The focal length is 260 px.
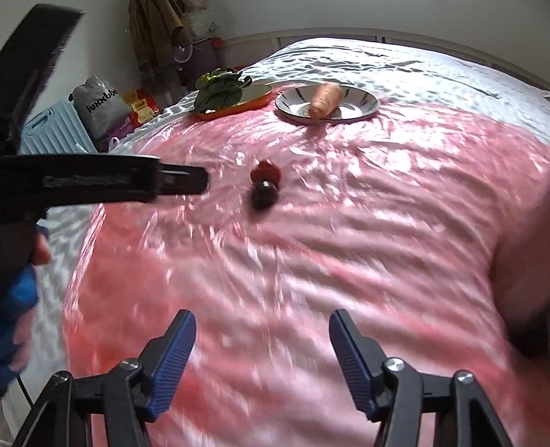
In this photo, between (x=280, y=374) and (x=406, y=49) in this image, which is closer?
(x=280, y=374)

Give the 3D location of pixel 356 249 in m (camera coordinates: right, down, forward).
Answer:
(0.068, 0.021, 0.205)

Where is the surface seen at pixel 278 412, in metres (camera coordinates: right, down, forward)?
(0.003, 0.108, 0.119)

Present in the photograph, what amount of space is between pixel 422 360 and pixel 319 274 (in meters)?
0.102

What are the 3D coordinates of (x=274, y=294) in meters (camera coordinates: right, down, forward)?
(0.000, 0.052, 0.185)

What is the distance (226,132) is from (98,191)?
328 mm

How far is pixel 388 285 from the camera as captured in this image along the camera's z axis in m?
0.177

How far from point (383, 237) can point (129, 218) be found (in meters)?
0.287

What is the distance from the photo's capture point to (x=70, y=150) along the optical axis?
1033 mm

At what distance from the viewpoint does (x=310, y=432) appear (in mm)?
107

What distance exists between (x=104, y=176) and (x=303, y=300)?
14.9 centimetres

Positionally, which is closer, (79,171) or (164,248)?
(79,171)

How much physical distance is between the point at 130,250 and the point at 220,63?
227.9cm

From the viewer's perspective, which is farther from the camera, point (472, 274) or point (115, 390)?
point (472, 274)

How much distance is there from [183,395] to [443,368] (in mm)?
173

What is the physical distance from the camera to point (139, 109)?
152.8 cm

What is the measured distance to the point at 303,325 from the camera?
0.163m

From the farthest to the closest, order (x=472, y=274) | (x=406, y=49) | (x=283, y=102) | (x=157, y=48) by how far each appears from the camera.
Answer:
1. (x=157, y=48)
2. (x=406, y=49)
3. (x=283, y=102)
4. (x=472, y=274)

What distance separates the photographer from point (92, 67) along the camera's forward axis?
1.134m

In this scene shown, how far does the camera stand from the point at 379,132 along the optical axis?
33.0cm

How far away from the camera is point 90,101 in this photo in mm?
1074

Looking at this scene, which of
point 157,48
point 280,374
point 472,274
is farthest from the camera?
point 157,48

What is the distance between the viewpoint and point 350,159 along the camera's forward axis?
29.4 centimetres
